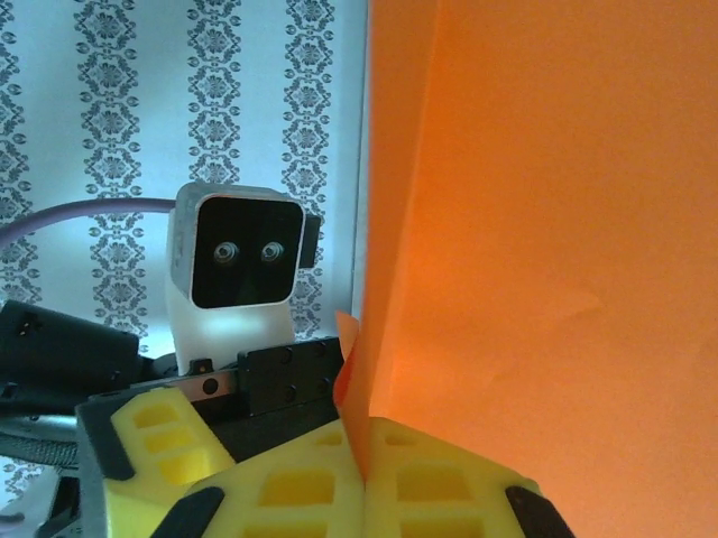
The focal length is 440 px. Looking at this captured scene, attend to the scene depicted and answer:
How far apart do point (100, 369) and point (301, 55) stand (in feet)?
1.876

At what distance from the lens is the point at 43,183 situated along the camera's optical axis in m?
0.587

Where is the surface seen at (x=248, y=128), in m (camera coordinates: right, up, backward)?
(-0.162, 0.213, -0.644)

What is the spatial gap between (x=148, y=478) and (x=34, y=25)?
2.224ft

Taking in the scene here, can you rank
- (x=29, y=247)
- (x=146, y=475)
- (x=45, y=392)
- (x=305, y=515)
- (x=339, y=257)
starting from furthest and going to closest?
(x=339, y=257)
(x=29, y=247)
(x=45, y=392)
(x=146, y=475)
(x=305, y=515)

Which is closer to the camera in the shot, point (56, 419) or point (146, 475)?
point (146, 475)

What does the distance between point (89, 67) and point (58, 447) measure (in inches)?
21.73

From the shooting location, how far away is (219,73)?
617mm

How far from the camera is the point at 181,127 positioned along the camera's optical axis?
0.620 metres

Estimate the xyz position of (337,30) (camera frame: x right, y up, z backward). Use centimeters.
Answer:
(-3.2, 35.7, -64.4)

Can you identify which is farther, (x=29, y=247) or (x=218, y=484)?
(x=29, y=247)

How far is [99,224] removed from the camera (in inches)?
23.77

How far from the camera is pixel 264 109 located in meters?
0.644

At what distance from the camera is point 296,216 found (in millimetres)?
173

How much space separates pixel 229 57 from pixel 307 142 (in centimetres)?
15.8

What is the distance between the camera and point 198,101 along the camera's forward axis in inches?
24.32

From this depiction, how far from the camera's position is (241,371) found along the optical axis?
172 millimetres

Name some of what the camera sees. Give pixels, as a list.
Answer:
- paper (539, 224)
